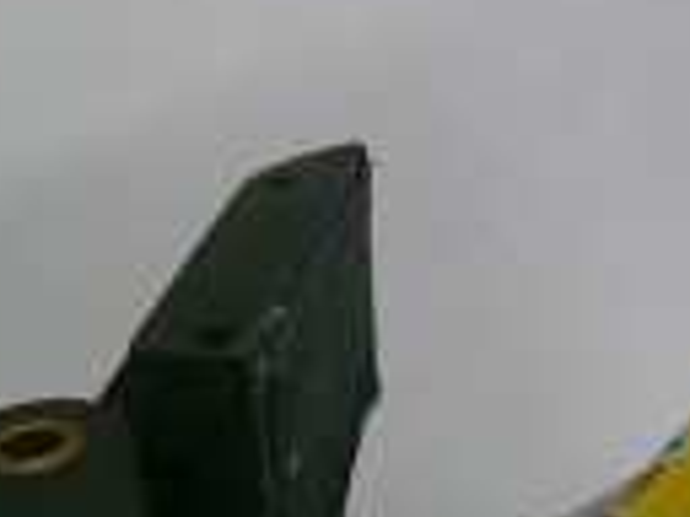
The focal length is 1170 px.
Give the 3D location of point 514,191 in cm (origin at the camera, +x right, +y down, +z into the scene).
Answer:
(4.4, -1.7, 29.7)

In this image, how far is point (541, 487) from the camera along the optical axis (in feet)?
0.858

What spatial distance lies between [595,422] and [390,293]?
0.057 m

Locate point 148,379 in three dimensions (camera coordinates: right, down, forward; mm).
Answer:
(-12, 8, 77)

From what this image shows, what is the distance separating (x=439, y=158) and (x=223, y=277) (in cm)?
21.5

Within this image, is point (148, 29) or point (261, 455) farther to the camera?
point (148, 29)

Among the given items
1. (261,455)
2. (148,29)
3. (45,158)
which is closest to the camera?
(261,455)

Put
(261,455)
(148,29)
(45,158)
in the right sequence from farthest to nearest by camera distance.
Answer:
(148,29) > (45,158) > (261,455)

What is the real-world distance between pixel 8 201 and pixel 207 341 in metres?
0.198

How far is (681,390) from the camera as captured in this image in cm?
28.1

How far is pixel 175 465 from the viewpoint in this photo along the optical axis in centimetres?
7.7

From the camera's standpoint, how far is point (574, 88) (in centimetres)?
31.7

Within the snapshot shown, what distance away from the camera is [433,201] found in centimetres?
28.9

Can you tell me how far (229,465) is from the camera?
0.077m

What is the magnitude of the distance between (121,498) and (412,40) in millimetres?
255

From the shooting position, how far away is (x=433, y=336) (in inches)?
10.73

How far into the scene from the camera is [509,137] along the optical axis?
30.4cm

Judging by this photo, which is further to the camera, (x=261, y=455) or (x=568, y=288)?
(x=568, y=288)

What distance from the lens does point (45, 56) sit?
0.286m

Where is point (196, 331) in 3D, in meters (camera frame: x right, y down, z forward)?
(-0.009, 0.005, 0.079)

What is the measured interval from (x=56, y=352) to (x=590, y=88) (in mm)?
157
